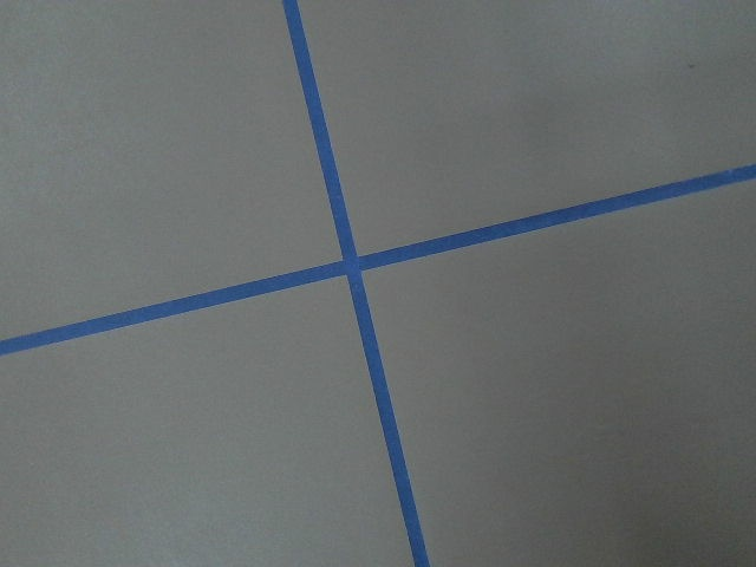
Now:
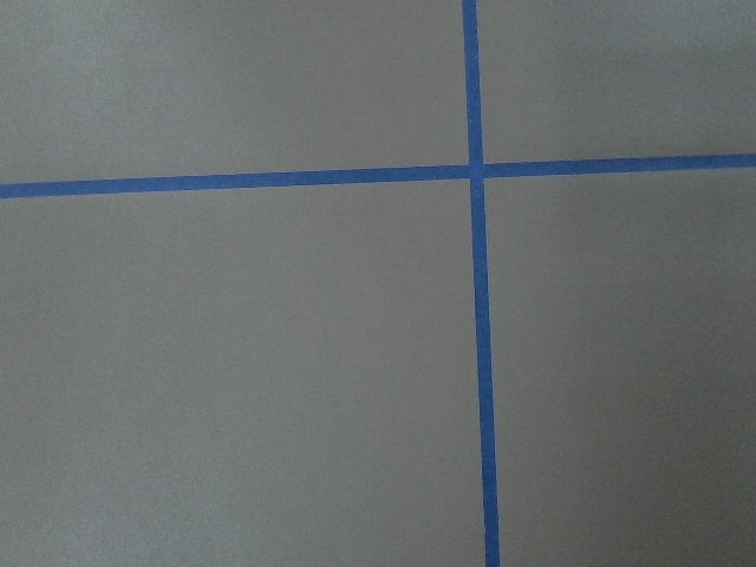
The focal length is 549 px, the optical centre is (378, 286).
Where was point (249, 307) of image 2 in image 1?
[152, 445]
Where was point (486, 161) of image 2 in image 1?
[359, 254]
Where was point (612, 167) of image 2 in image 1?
[487, 235]
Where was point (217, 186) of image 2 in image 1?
[95, 329]
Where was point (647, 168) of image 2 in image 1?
[522, 230]
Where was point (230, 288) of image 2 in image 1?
[129, 430]
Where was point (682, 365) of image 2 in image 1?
[593, 420]
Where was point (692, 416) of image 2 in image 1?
[613, 468]
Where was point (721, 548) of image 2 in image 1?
out of view
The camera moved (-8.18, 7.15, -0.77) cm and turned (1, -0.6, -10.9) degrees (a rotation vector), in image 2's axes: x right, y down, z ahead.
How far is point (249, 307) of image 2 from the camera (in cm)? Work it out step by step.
Same point in image 1: (152, 445)
Lens distortion: small
Corrected for the turn = (152, 445) rotated by (-1, 0.6, 10.9) degrees = (131, 409)
Disparity in x = 131 - 249 = -118 px
Pixels from centre = 131 - 378 = -247 px
Depth = (focal length * move right - pixels from centre * move ahead) / disparity = (549 * (-8.18) - (-247) * (-0.77)) / (-118) = (-4490.82 - 190.19) / (-118) = -4681.01 / (-118) = 39.7 cm
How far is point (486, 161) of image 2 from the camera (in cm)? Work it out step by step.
Same point in image 1: (359, 254)
Lens distortion: small
Corrected for the turn = (359, 254) rotated by (-1, 0.6, 10.9) degrees = (370, 261)
Disparity in x = 370 - 486 = -116 px
Pixels from centre = 370 - 378 = -8 px
Depth = (focal length * move right - pixels from centre * move ahead) / disparity = (549 * (-8.18) - (-8) * (-0.77)) / (-116) = (-4490.82 - 6.16) / (-116) = -4496.98 / (-116) = 38.8 cm
